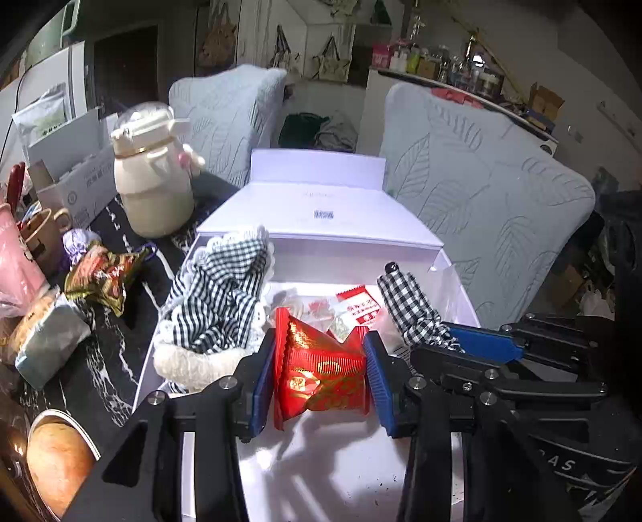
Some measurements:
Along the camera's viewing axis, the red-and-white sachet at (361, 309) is 0.212 m out.
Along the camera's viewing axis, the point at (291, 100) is 1.654 m out.
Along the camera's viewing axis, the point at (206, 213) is 0.310 m out.
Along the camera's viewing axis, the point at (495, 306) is 0.373 m out.
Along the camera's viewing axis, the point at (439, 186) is 0.383 m out.
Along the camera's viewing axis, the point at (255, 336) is 0.127 m out.
